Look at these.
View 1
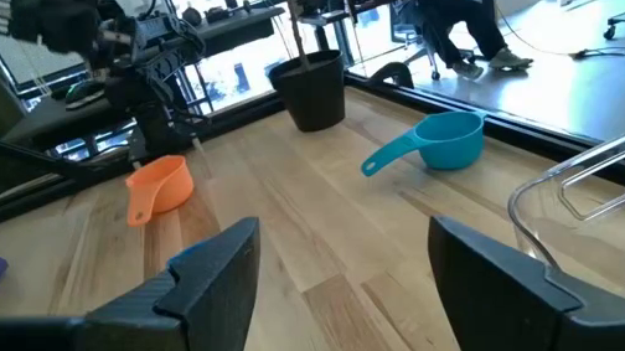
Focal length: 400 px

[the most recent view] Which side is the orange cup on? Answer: Left
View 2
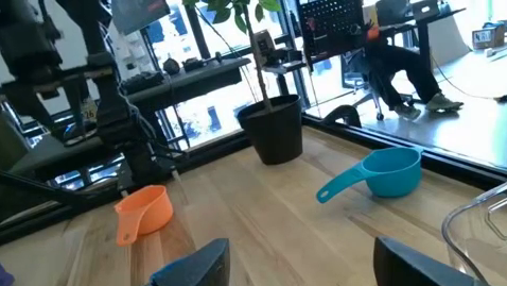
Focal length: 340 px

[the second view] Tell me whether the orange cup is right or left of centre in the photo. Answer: Left
